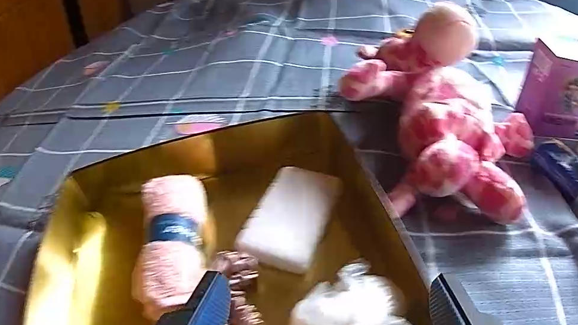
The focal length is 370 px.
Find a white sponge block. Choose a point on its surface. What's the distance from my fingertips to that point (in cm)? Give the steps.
Where the fingertips would meet: at (327, 275), depth ≈ 13.1 cm
White sponge block: at (289, 216), depth ≈ 29.1 cm
Ahead = object depth − fingertip depth = 29.1 − 13.1 = 16.0 cm
Right of the fingertips ≈ -3.1 cm
Down from the fingertips ≈ -0.5 cm
Distance = √(ahead² + right² + down²) = √(16.0² + (-3.1)² + (-0.5)²) = 16.3 cm
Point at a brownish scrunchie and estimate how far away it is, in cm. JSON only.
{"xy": [243, 300], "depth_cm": 24.2}
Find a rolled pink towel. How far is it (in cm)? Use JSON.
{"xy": [170, 234], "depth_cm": 25.7}
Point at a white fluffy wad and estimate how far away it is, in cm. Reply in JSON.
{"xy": [349, 321], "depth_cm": 20.5}
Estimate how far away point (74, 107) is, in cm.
48.2
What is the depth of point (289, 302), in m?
0.26
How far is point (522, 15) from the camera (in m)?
0.69
